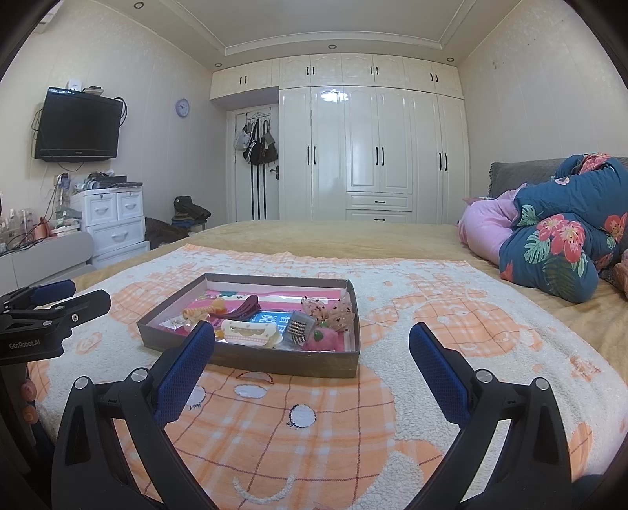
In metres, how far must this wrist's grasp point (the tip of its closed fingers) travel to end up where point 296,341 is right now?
0.18

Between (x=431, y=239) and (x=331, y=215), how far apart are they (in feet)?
5.82

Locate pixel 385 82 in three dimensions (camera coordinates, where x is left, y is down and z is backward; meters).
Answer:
(-0.900, -2.134, -2.260)

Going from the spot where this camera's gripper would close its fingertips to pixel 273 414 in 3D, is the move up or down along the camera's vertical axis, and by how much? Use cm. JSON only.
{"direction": "down", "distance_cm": 11.1}

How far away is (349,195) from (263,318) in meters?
2.52

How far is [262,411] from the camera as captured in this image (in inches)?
7.63

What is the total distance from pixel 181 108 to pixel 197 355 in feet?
9.88

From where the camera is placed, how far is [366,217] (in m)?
2.73

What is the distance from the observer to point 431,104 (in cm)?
224.5

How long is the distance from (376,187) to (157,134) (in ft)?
8.08

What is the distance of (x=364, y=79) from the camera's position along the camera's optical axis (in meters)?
2.29

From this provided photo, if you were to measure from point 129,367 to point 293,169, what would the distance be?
276.6cm

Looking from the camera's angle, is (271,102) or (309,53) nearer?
(309,53)

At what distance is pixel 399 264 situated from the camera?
2.198 feet

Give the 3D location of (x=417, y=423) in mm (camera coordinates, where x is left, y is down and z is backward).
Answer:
(-96, 150, -165)

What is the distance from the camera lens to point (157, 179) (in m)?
1.95

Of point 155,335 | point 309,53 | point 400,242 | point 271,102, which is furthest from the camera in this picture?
point 271,102

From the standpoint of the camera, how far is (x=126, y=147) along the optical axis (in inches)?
57.21

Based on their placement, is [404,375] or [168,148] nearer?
[404,375]

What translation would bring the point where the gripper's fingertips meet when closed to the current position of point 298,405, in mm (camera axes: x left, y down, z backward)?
(14, 109, -76)

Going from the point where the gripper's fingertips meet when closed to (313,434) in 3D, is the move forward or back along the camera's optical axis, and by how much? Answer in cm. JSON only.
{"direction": "forward", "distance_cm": 3.8}

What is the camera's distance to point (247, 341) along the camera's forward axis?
0.26 metres

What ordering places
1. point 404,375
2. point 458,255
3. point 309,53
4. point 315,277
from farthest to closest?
point 309,53
point 458,255
point 315,277
point 404,375

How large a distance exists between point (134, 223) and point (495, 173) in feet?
9.81

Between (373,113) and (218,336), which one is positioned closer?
(218,336)

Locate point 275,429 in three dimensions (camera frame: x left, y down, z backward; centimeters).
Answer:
(3.2, 15.2, -17.2)

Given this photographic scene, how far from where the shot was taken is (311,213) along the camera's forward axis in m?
2.81
